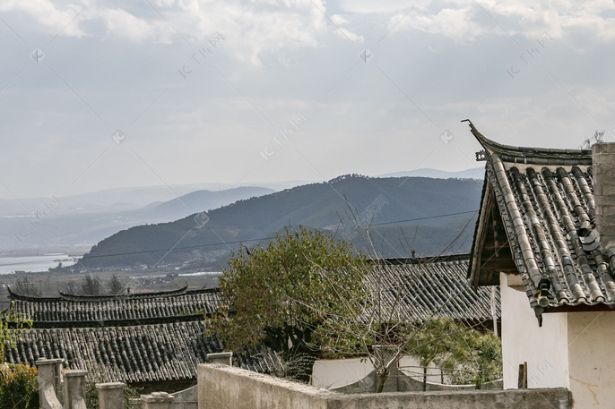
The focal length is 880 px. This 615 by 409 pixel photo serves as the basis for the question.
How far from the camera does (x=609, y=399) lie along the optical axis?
10.7 m

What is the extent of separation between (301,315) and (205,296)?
1079 cm

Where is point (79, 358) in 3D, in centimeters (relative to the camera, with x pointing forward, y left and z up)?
(2907, 756, -511)

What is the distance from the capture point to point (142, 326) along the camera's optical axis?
31.6 meters

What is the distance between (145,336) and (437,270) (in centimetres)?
1209

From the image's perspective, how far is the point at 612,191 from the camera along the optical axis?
11.8 m

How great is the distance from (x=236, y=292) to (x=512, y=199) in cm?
1952

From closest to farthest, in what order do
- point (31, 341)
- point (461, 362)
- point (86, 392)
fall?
1. point (86, 392)
2. point (461, 362)
3. point (31, 341)

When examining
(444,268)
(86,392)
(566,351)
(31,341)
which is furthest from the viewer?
(444,268)

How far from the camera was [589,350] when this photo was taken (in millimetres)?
10798

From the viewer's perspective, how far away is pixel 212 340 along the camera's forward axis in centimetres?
3163

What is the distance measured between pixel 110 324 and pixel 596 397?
23.3 meters

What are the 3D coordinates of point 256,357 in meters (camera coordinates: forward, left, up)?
(30.73, 1.77, -5.29)

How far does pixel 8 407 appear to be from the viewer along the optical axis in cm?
2120

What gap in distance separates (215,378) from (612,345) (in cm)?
496

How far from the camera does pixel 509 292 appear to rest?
1457 cm

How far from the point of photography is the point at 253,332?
30122 mm

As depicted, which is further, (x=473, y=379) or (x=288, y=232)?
(x=288, y=232)

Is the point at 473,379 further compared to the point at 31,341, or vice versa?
the point at 31,341

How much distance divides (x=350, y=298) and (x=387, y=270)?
6.35 meters

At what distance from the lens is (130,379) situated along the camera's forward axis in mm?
28716

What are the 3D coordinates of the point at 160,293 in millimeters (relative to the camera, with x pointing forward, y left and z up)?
(39402, 6605, -3973)
